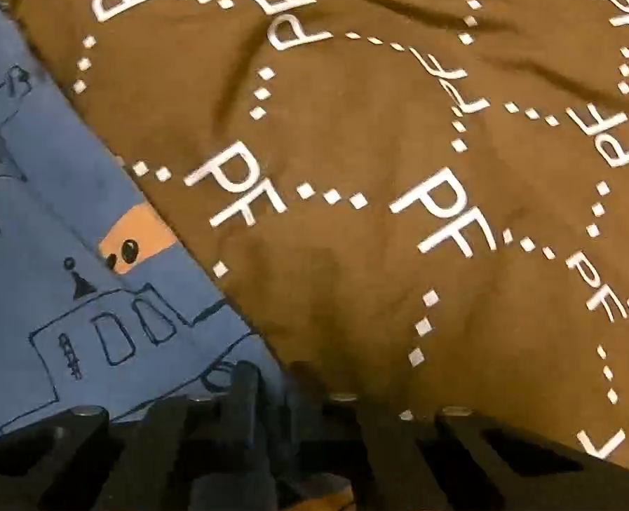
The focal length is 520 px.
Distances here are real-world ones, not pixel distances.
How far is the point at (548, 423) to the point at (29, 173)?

around 7.6 inches

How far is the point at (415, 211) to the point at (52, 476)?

around 5.4 inches

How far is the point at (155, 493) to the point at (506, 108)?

around 7.8 inches

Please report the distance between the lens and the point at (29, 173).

around 6.4 inches

